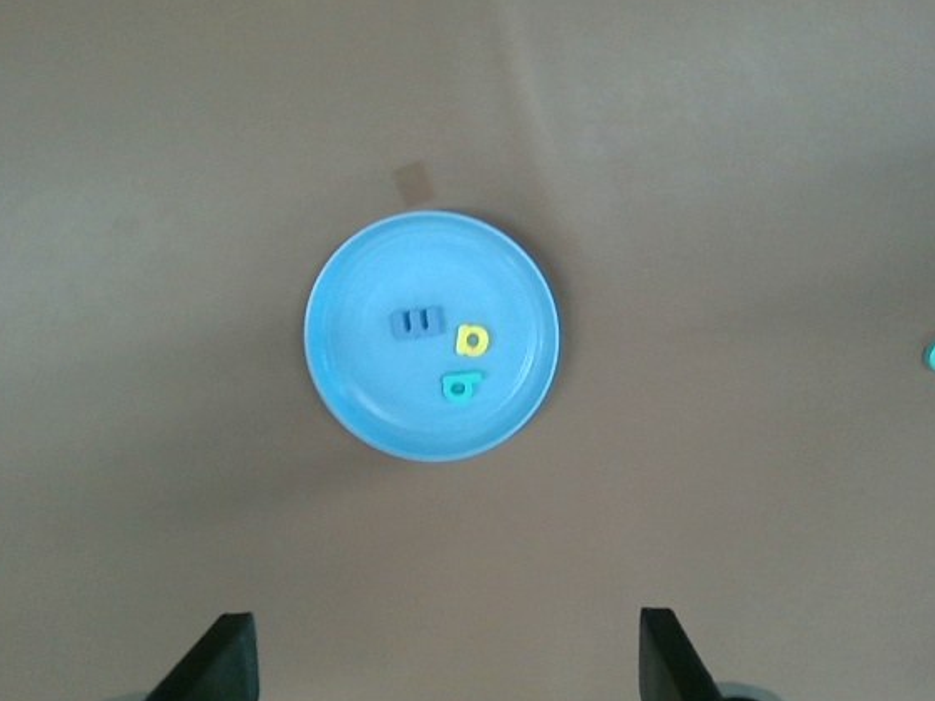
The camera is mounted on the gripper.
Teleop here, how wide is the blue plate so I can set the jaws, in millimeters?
It measures about 196 mm.

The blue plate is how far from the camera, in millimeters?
Estimated at 519 mm.

